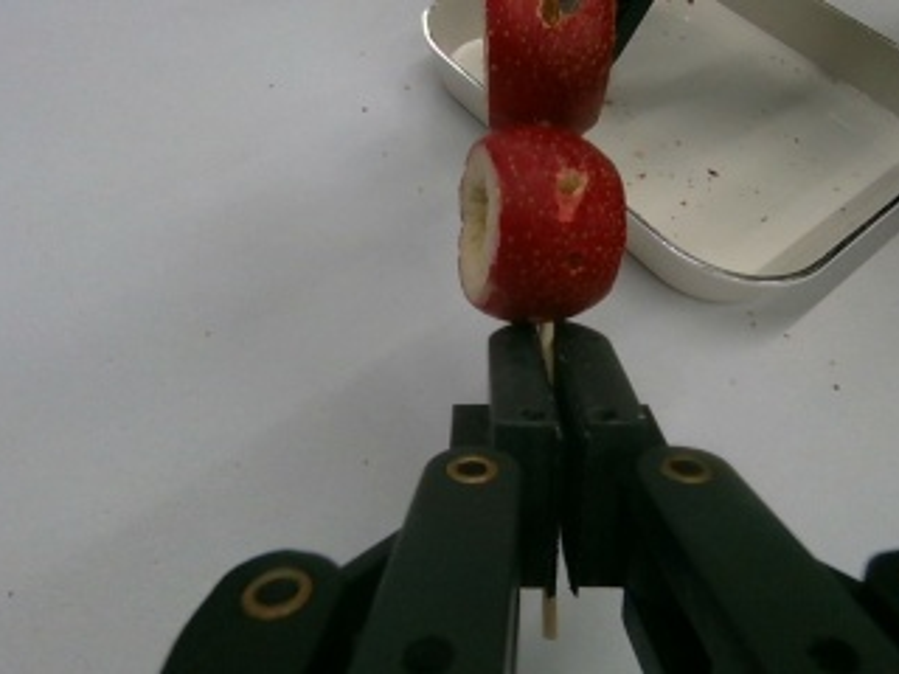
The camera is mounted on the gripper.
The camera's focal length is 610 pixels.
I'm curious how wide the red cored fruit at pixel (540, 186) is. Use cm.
2.4 centimetres.
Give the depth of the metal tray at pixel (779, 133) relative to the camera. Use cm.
21.0 centimetres.
